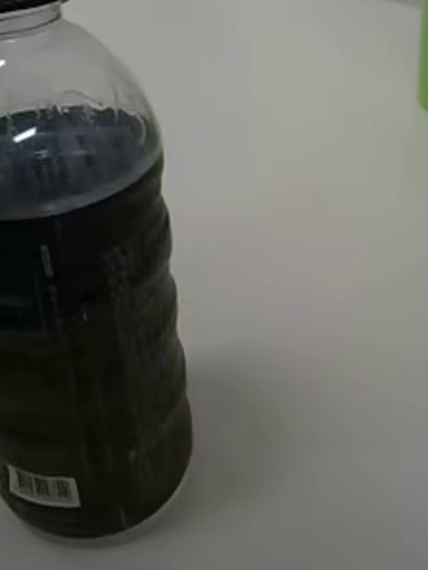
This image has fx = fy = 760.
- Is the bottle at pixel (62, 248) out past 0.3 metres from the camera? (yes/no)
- no
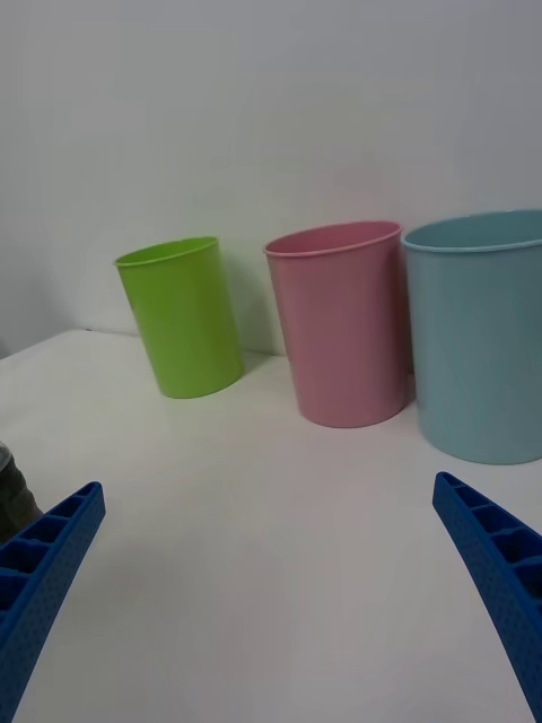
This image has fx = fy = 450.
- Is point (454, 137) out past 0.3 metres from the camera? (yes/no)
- yes
